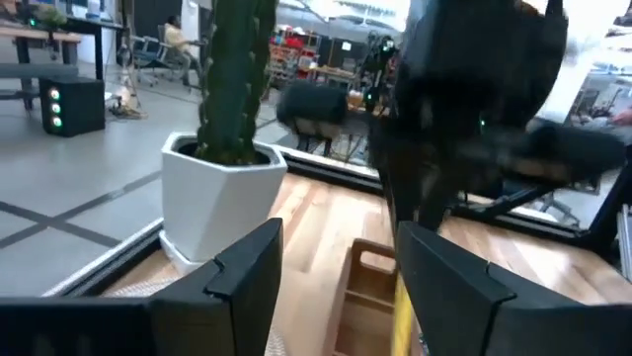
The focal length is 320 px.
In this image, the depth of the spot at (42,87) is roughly 102.2 inches.
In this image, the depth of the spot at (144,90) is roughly 182.3 inches.
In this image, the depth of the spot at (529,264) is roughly 21.8 inches.
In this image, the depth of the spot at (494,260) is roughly 21.2 inches.
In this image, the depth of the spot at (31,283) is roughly 50.9 inches.
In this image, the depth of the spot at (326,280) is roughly 16.0 inches.
